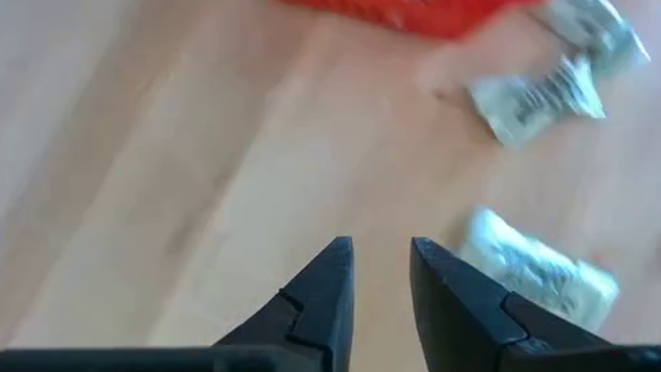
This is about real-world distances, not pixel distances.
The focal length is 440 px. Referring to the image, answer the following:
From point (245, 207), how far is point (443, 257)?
9.6 centimetres

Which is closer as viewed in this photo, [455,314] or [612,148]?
[455,314]

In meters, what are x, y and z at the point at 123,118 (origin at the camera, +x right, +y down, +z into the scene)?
(-0.081, -0.027, 0.176)

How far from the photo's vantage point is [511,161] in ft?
0.58

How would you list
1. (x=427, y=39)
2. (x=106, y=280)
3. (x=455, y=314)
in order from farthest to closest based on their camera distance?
(x=427, y=39)
(x=106, y=280)
(x=455, y=314)

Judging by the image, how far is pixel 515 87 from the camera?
0.18 metres

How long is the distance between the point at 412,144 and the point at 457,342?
11.1 cm

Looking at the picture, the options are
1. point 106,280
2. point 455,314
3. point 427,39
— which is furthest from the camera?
point 427,39

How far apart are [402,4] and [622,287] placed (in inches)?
5.43

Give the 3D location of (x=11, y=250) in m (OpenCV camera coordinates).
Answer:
(-0.117, 0.024, 0.165)

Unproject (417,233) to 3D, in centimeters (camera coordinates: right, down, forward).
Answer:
(3.4, 1.8, 17.0)

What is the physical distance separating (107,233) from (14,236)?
0.03 metres

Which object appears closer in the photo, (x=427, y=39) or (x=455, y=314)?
(x=455, y=314)

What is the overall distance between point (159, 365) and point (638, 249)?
19.3 centimetres

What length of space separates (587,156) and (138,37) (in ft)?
0.62

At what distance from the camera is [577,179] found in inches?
6.90

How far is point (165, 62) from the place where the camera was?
0.18 m

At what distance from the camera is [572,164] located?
0.18 meters

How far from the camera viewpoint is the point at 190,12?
0.607ft

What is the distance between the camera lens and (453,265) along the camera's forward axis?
0.09 metres

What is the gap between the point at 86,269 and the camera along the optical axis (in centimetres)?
16.5

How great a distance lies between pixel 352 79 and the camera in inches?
7.14
